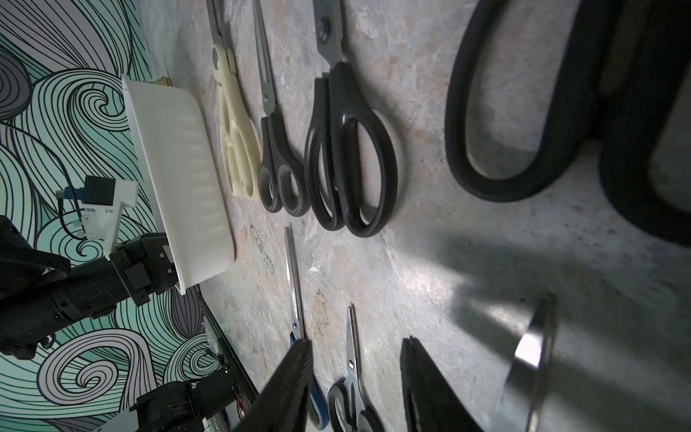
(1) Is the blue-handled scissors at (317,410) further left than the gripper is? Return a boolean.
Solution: true
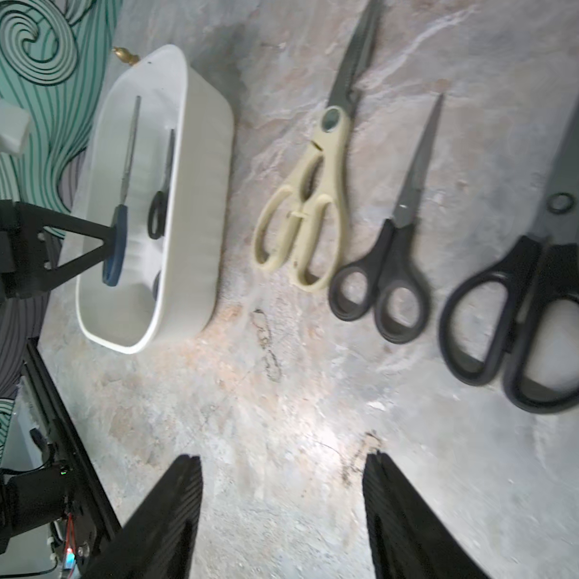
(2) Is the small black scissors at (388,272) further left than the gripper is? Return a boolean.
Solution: false
